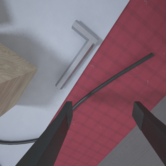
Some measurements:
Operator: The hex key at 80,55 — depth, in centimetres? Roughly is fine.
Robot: Looks like 11 centimetres.
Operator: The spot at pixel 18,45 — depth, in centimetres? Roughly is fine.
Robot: Looks like 12 centimetres.
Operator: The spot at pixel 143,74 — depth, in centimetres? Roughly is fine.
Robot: Looks like 12 centimetres.
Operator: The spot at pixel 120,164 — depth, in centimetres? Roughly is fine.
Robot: Looks like 45 centimetres.
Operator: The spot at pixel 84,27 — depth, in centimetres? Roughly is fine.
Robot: Looks like 10 centimetres.
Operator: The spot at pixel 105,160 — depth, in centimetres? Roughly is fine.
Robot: Looks like 55 centimetres.
